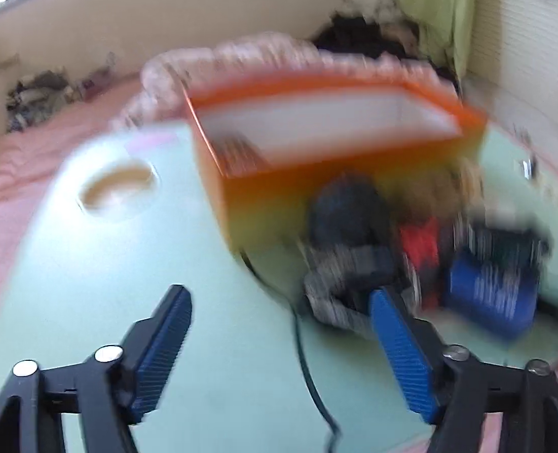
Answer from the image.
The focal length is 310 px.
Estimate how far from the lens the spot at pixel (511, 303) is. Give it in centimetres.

Around 14.8 centimetres.

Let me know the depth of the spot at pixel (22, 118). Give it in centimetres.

The spot at pixel (22, 118) sits about 89.8 centimetres away.

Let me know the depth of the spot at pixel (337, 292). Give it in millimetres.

It's about 151 millimetres away.

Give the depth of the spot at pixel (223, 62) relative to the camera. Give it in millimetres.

I'd estimate 631 millimetres.

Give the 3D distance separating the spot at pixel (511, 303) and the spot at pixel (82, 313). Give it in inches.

Roughly 10.6 inches.

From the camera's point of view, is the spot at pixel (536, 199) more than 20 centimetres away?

yep

